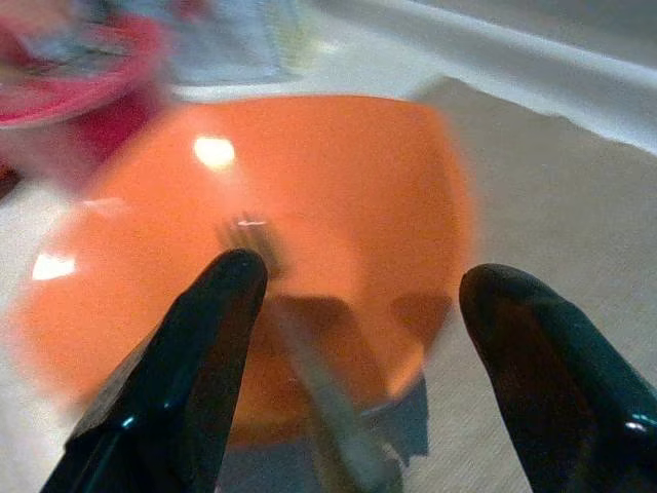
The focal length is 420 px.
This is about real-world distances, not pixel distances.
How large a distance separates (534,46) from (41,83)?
0.332 m

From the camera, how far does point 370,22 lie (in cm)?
39.8

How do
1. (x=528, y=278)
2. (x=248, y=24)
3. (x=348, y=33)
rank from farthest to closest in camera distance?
(x=348, y=33) → (x=248, y=24) → (x=528, y=278)

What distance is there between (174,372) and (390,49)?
374 millimetres

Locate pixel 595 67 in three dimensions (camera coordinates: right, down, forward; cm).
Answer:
(17.2, -11.4, 26.8)

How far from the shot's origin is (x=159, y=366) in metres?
0.062

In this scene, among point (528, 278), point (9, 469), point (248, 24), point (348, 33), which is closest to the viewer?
point (528, 278)

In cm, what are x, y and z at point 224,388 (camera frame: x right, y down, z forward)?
(-1.9, 2.6, 7.4)

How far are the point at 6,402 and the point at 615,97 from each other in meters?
0.398

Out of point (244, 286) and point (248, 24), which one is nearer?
point (244, 286)

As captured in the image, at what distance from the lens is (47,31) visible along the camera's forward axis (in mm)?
239

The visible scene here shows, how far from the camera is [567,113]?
27.9 cm

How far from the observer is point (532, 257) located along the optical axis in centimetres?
21.6

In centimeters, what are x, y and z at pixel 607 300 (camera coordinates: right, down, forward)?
(13.2, 2.7, 19.6)

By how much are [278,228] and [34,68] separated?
202 mm

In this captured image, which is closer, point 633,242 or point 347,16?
point 633,242

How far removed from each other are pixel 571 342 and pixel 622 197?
0.210m

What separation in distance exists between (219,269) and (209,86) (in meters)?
0.338

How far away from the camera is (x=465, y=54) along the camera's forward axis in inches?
13.12

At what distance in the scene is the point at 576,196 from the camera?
0.236m

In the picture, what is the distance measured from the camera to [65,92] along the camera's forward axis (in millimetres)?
247

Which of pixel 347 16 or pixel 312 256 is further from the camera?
pixel 347 16

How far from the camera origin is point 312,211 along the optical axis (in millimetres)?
240
